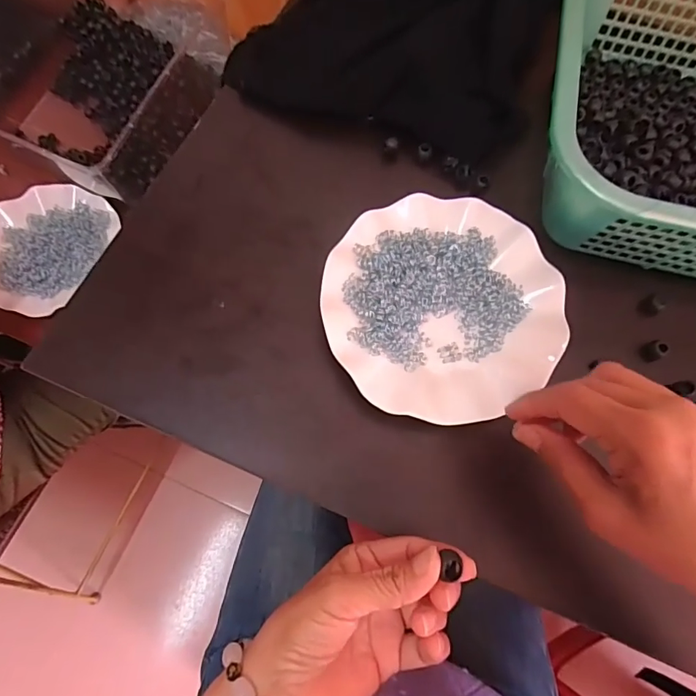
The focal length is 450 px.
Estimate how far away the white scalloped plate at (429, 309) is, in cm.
35.1
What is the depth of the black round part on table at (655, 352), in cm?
36.3
